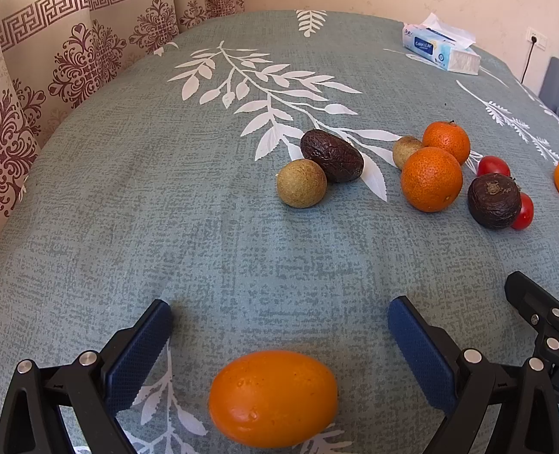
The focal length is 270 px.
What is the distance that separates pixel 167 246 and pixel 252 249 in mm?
45

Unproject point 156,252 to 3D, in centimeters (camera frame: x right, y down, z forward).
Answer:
(-6.3, 1.3, 12.7)

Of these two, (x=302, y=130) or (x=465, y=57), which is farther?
(x=465, y=57)

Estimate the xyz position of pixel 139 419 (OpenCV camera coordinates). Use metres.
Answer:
(-0.059, 0.081, 0.078)

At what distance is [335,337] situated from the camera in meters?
0.10

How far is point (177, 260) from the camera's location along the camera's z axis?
0.12 m

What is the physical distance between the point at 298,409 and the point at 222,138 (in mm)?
178

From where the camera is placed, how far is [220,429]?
0.07 m

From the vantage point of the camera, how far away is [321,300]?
0.374 feet

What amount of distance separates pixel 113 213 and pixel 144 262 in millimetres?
44

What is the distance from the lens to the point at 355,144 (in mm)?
182

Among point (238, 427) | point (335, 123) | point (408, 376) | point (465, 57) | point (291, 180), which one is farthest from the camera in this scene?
point (465, 57)

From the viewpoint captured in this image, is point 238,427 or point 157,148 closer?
point 238,427

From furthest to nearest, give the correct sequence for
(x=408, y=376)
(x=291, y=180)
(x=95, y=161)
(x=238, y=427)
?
(x=95, y=161) → (x=291, y=180) → (x=408, y=376) → (x=238, y=427)

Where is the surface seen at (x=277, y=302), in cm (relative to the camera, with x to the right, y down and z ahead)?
(-0.1, 3.3, 11.3)

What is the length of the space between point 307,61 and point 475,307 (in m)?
0.31

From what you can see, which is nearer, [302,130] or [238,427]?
[238,427]

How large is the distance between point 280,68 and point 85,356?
0.31m

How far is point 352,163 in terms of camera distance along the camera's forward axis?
14.3 centimetres

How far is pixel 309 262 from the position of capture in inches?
4.93

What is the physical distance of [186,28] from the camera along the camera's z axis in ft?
1.56

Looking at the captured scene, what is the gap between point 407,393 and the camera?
0.09 m

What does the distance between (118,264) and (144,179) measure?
0.07 m
